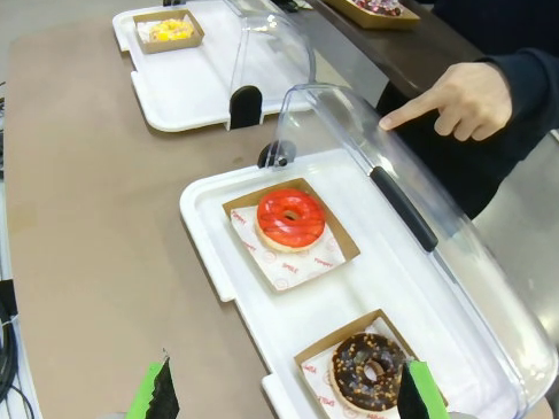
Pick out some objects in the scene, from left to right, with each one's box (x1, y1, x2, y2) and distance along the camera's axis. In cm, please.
brown cardboard tray: [133, 9, 204, 54]; 75.2 cm
yellow topped donut: [149, 20, 194, 41]; 74.7 cm
brown cardboard tray: [223, 178, 360, 264]; 53.3 cm
red frosted donut: [256, 188, 326, 253]; 53.2 cm
chocolate donut: [329, 333, 407, 412]; 43.6 cm

